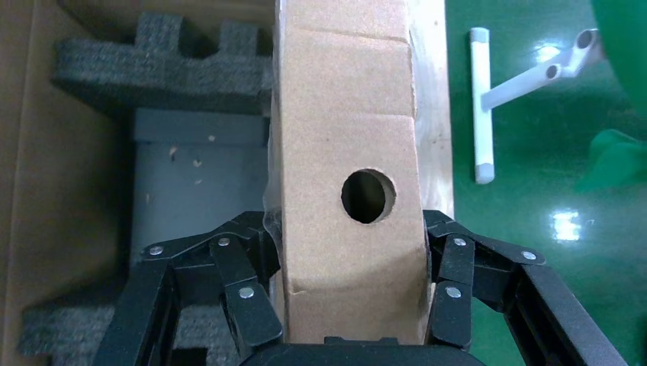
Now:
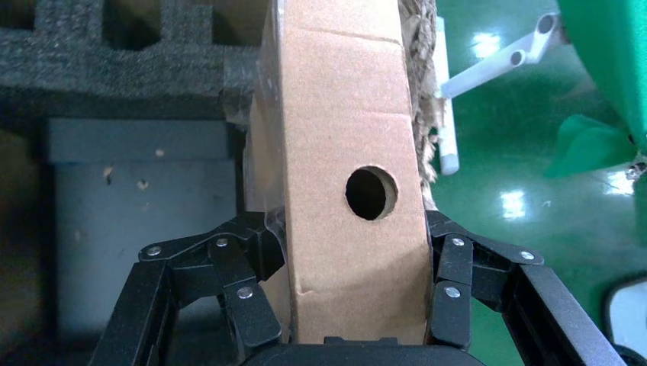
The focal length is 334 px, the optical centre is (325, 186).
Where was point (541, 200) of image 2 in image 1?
[584, 218]
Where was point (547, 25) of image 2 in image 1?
[586, 40]
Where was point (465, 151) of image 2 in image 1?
[503, 162]
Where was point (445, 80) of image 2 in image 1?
[486, 91]
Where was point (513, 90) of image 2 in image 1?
[560, 103]
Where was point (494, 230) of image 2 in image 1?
[528, 244]
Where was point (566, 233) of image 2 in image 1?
[610, 255]
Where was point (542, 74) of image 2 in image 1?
[594, 88]
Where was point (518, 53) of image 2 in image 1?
[554, 67]
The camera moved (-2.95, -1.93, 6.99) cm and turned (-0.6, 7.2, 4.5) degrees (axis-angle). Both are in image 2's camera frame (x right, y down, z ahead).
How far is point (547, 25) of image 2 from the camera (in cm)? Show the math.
Match in image 1: (586, 40)
Lens distortion: small
With the camera's turn undone = (586, 40) rotated by (0.6, -7.2, -4.5) degrees = (514, 31)
Disparity in x = 514 - 547 = -33 px
Pixels from centre = 514 - 325 = 189 px
Depth = (focal length × move right - pixels from centre × move ahead) / disparity = (334 × (-2.95) - 189 × 6.99) / (-33) = (-985.3 - 1321.11) / (-33) = -2306.41 / (-33) = 69.9 cm
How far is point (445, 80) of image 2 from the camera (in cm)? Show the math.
Match in image 1: (486, 91)
Lens distortion: small
With the camera's turn undone = (486, 91) rotated by (0.6, -7.2, -4.5) degrees = (430, 82)
Disparity in x = 430 - 445 = -15 px
Pixels from centre = 430 - 325 = 105 px
Depth = (focal length × move right - pixels from centre × move ahead) / disparity = (334 × (-2.95) - 105 × 6.99) / (-15) = (-985.3 - 733.95) / (-15) = -1719.25 / (-15) = 114.6 cm
